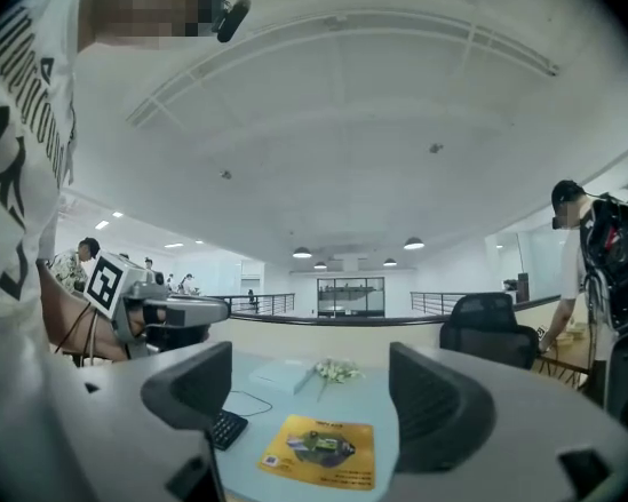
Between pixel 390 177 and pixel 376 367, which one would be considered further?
pixel 390 177

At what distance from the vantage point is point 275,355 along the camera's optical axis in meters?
0.98

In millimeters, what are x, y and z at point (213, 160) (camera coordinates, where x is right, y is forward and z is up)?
(-1856, 2726, 1711)

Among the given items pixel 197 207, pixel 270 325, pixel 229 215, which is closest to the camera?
pixel 270 325

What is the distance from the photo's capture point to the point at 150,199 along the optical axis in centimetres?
208.6

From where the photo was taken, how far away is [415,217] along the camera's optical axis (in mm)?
4766

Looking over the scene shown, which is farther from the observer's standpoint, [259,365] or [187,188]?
[187,188]

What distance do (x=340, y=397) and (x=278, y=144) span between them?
3237 millimetres

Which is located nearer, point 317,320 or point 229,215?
point 317,320

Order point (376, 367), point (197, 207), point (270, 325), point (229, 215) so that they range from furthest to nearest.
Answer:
point (229, 215), point (197, 207), point (270, 325), point (376, 367)

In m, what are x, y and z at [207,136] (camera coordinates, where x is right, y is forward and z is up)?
(-1.711, 2.246, 1.897)

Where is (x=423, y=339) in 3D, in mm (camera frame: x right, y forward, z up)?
(647, 844, -506)

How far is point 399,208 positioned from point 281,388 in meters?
4.85

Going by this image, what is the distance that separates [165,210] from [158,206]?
0.15 metres

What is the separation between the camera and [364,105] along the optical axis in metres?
2.02

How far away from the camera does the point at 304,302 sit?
285.92 inches

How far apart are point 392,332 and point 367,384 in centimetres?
34.3

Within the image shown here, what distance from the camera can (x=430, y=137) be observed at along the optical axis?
237.7 cm

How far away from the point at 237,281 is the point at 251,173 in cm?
393.5

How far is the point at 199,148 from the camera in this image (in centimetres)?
241.0

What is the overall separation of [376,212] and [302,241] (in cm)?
269.1

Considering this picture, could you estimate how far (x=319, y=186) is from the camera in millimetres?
3668

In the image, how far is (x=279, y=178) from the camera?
3378 mm
